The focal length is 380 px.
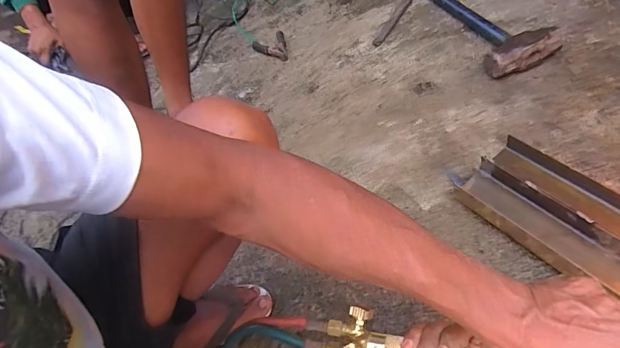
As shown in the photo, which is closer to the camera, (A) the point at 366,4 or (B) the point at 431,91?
(B) the point at 431,91

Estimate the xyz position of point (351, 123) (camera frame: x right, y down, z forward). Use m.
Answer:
(0.094, -0.113, 0.849)

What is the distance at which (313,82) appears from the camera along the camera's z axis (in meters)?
0.966

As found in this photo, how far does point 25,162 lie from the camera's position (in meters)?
0.190

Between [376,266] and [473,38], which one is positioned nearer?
[376,266]

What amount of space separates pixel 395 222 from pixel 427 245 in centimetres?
3.1

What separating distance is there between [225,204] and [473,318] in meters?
0.204

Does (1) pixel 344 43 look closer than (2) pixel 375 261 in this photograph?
No

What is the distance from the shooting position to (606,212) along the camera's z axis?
55.5 cm

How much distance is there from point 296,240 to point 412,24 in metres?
0.865

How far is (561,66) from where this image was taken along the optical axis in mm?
762

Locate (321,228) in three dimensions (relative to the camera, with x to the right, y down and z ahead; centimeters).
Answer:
(0.9, 4.0, 28.3)

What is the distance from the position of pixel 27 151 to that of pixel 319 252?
0.189m

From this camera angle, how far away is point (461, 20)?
0.917 meters

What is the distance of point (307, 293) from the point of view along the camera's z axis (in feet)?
2.043

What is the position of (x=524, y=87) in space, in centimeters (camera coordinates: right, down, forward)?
(43.4, -17.4, 74.7)

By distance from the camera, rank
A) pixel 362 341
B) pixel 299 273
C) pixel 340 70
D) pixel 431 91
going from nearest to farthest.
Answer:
pixel 362 341, pixel 299 273, pixel 431 91, pixel 340 70

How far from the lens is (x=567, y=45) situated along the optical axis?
0.784m

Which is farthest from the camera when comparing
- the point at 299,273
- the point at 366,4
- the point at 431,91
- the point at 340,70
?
the point at 366,4

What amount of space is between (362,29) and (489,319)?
905 millimetres

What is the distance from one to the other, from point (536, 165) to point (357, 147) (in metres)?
0.338

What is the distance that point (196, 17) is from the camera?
130.2 cm

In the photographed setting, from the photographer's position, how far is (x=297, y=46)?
3.543ft
